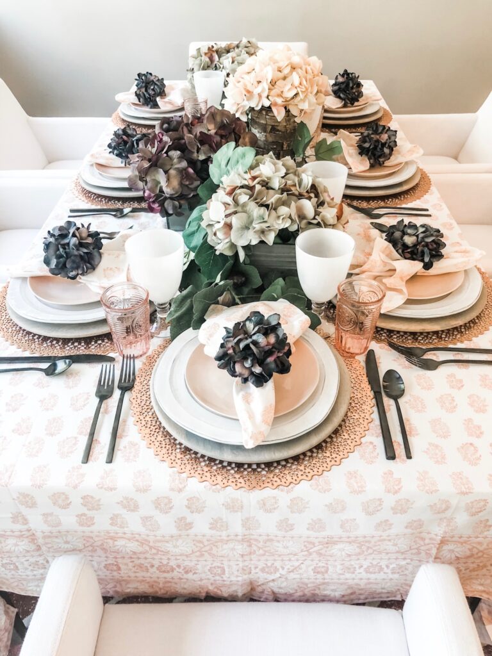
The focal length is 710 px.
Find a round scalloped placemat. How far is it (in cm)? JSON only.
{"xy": [262, 471], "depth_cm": 109.3}
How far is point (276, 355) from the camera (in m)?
1.060
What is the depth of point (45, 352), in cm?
130.4
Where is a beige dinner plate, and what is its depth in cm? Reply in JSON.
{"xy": [222, 383], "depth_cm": 117.3}
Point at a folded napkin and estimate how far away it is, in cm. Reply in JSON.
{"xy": [246, 392], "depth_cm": 109.9}
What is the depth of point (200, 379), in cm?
117.8
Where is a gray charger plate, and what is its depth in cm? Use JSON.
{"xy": [264, 448], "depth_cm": 109.9}
